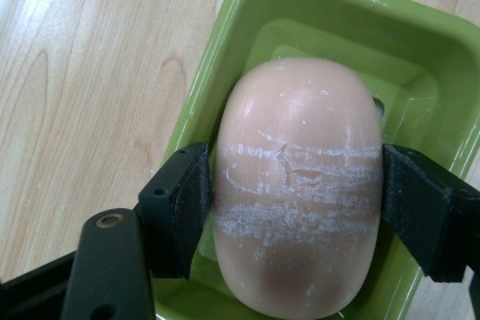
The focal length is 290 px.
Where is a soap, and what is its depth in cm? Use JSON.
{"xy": [299, 174], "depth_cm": 7.4}
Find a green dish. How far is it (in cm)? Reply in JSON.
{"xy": [423, 56], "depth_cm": 10.1}
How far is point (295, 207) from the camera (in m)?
0.074
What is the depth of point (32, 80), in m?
0.139
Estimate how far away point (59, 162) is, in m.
0.138
